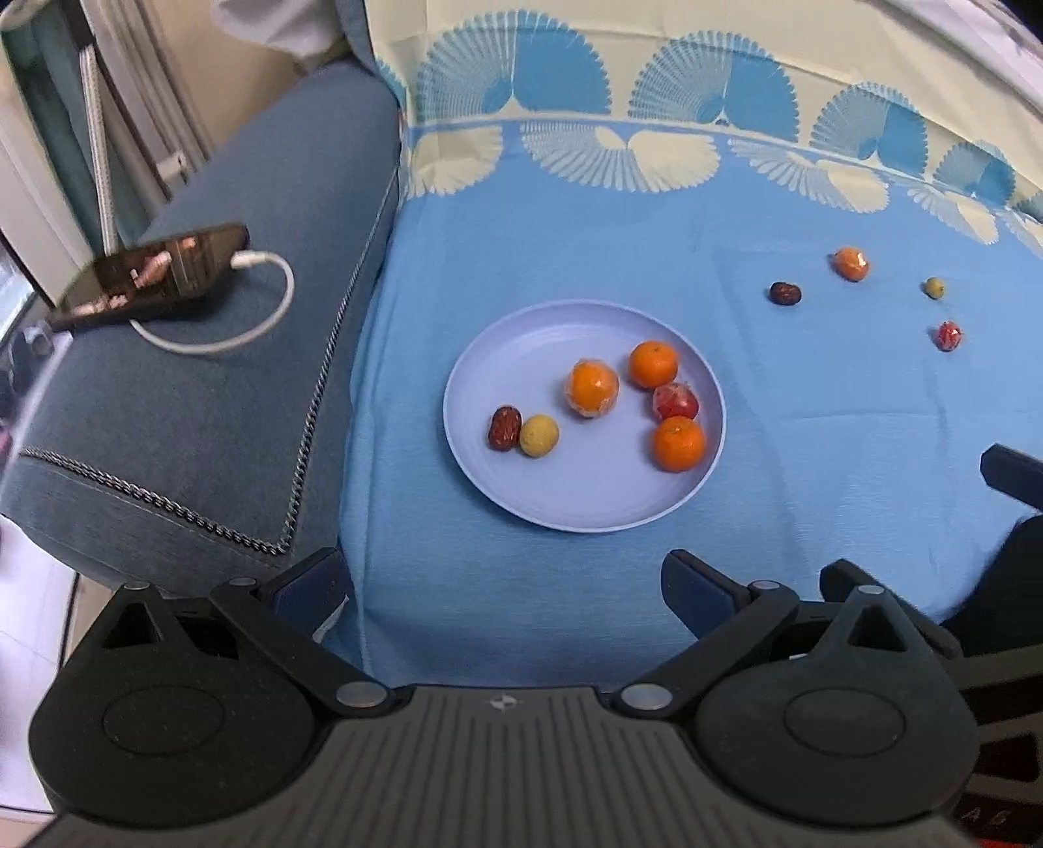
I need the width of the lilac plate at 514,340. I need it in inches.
7.9 inches
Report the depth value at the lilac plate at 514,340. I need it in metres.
0.384 metres
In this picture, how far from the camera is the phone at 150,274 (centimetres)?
23.9 centimetres
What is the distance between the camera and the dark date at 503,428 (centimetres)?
33.3 centimetres
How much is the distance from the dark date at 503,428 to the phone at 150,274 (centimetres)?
26.6 centimetres
